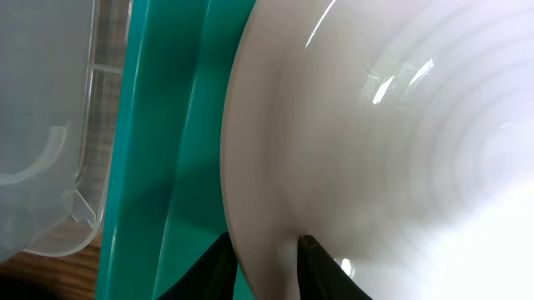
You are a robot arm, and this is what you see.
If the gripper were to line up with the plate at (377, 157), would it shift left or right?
Right

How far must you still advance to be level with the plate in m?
0.007 m

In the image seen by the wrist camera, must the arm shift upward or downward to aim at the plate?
Up

